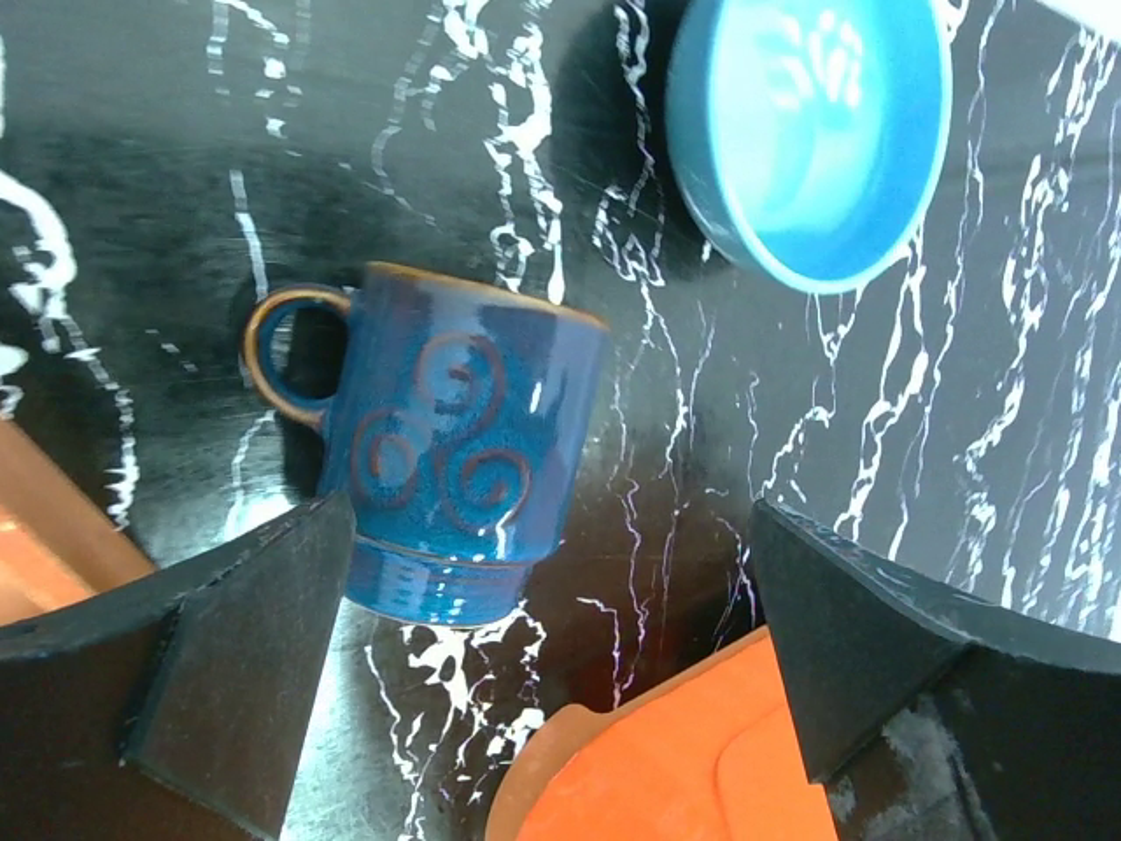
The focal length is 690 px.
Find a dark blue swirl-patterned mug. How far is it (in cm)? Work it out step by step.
Position in the image: (452, 424)
Endpoints: (365, 605), (440, 275)
Span in pixels = sqrt((440 - 365)**2 + (605 - 275)**2) = 338 px
True span ~ 7.7 cm
Depth = focal length * true span / span in pixels = 690 * 7.7 / 338 = 15.7 cm
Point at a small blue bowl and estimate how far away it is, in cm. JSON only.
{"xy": [808, 106], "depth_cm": 24.7}
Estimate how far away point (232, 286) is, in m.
0.17
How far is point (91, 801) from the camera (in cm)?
6.9
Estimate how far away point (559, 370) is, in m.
0.16
